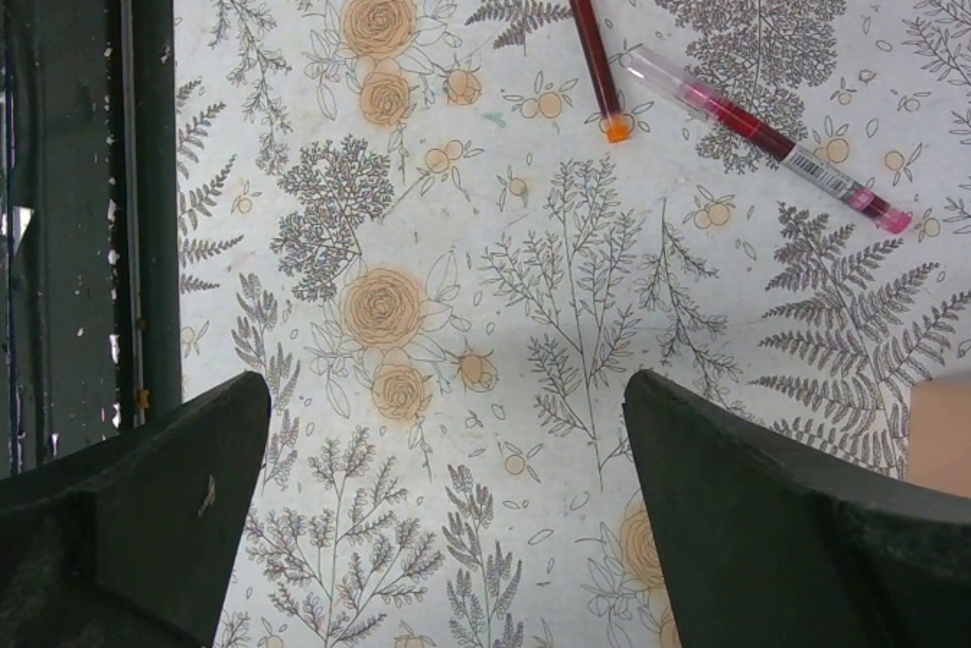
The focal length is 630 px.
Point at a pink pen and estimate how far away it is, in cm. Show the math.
Pixel: (661, 74)
Opposite edges: (626, 53), (908, 225)
Span in pixels = √((908 - 626)² + (225 - 53)²) = 330 px
True span ≈ 14.7 cm
Depth = focal length × true span / span in pixels = 630 × 14.7 / 330 = 28.1 cm
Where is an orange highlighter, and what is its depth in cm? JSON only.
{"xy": [615, 121], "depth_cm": 29.0}
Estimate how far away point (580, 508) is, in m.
0.29
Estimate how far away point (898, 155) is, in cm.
27.9
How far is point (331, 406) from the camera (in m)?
0.31
